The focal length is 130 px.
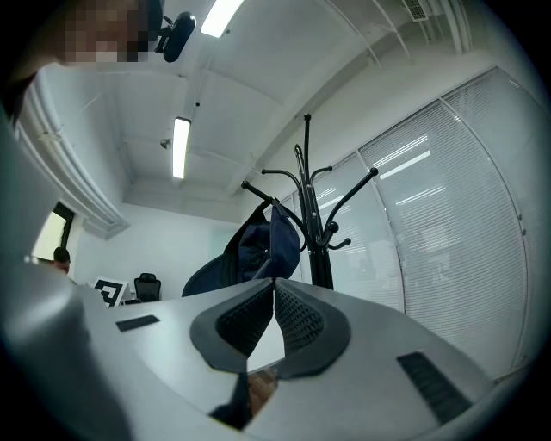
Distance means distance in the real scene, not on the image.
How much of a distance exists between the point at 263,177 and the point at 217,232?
1.590 meters

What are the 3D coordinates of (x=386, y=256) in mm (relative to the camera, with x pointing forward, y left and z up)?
(796, -835, -294)

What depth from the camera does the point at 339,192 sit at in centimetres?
119.4

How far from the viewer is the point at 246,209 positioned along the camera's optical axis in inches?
121.32

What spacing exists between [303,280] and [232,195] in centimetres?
272.4

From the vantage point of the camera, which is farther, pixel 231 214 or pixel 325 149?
pixel 231 214

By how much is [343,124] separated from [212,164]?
7.630 feet

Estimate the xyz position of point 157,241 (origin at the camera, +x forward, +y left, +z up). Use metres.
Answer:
(2.047, 2.384, -0.481)

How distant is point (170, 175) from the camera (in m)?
2.335

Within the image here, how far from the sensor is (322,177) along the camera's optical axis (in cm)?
137.4

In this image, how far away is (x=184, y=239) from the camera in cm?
236.6

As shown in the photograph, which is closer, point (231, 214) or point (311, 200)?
point (311, 200)

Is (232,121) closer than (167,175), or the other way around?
(232,121)

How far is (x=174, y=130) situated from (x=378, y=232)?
2.184 m

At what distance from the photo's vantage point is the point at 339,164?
3.933ft

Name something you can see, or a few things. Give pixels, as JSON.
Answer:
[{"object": "cap", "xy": [257, 246]}]

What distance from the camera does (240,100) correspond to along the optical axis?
129.0 centimetres

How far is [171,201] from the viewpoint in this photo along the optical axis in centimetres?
242.2
